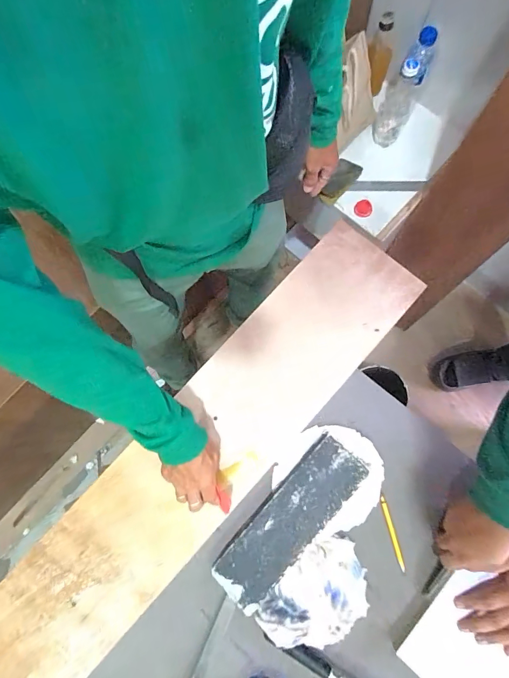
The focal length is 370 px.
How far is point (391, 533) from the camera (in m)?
0.608
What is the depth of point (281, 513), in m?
0.589
